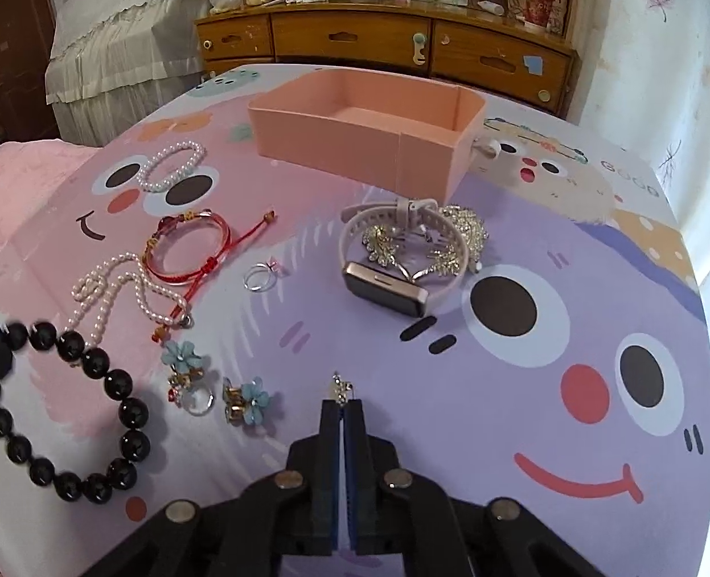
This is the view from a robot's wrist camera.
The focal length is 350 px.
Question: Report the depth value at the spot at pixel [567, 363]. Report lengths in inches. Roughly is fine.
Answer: Estimated at 6 in.

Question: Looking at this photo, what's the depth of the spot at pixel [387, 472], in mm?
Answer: It's roughly 79 mm from the lens.

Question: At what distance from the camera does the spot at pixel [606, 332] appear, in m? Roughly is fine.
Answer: Estimated at 0.17 m.

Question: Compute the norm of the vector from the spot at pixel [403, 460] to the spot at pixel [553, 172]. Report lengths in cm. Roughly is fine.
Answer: Somewhere around 28 cm.

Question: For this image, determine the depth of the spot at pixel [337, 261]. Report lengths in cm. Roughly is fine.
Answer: I'd estimate 20 cm.

